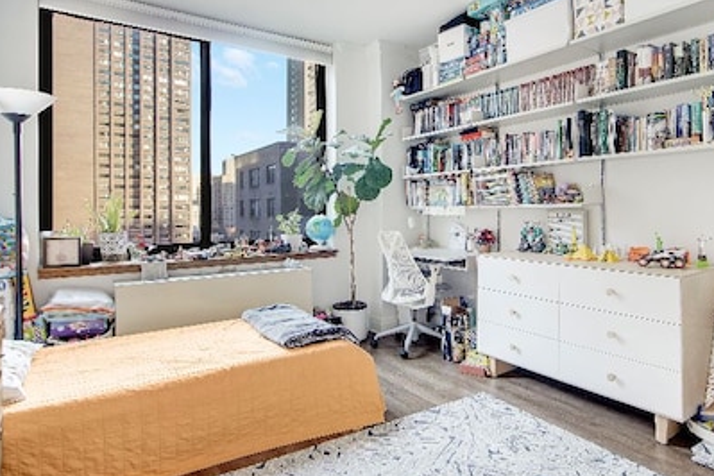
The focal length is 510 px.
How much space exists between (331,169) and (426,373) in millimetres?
1762

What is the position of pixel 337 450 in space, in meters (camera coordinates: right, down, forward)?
(-0.07, 1.00, 2.55)

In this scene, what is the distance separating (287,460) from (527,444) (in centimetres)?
113

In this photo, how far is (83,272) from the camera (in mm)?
3535

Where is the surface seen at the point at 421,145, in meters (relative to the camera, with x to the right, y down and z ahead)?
(0.58, -0.82, 4.35)

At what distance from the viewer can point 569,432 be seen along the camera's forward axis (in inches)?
99.5

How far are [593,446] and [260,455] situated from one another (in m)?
1.57

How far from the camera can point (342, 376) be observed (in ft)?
8.93

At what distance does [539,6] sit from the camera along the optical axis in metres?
2.96

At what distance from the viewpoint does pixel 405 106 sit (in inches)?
177

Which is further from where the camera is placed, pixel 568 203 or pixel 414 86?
pixel 414 86

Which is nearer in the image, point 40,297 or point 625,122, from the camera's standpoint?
point 625,122

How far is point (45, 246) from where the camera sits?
3511 mm

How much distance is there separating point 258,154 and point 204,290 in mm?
1367

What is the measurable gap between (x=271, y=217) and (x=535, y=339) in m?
2.57

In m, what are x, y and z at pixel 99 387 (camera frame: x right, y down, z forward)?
(-1.06, 0.62, 2.36)

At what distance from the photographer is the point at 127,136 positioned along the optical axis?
4.02 m

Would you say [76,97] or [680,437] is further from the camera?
[76,97]

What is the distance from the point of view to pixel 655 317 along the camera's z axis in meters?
2.33

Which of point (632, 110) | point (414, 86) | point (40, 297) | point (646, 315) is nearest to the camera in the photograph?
point (646, 315)

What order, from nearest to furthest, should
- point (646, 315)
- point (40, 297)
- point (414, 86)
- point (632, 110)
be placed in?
point (646, 315) → point (632, 110) → point (40, 297) → point (414, 86)

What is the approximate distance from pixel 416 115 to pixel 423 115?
0.39ft

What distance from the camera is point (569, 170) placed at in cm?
326
